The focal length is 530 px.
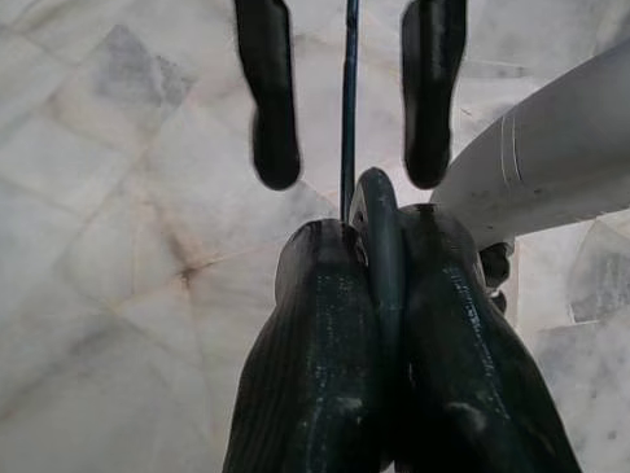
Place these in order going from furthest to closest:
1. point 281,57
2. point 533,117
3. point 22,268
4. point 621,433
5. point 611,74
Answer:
1. point 22,268
2. point 621,433
3. point 533,117
4. point 611,74
5. point 281,57

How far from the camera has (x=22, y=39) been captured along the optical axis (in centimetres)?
112.2

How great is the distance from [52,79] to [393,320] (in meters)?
1.202

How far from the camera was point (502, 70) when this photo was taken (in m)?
1.033

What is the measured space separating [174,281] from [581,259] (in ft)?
2.300

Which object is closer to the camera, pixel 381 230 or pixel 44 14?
pixel 381 230

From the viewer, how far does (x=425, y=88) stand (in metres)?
0.175

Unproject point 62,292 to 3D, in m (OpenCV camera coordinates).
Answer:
(-0.442, 0.097, 0.935)

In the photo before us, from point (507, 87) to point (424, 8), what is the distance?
95.0 cm

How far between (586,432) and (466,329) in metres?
0.892

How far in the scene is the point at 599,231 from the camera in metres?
0.893

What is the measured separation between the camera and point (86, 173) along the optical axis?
3.290 ft

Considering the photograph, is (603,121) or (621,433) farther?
(621,433)

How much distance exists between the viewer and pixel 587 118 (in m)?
0.289

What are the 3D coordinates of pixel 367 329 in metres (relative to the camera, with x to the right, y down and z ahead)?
(0.006, 0.011, 0.065)

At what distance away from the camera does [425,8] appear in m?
0.167

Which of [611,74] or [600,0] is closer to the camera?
[611,74]

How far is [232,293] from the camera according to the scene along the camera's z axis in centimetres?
90.6

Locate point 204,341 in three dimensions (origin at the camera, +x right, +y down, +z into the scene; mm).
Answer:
(-184, 174, 888)

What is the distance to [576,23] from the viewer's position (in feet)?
3.454

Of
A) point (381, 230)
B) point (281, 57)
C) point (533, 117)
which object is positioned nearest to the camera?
point (381, 230)

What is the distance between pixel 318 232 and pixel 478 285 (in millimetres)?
27

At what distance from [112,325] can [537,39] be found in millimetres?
992
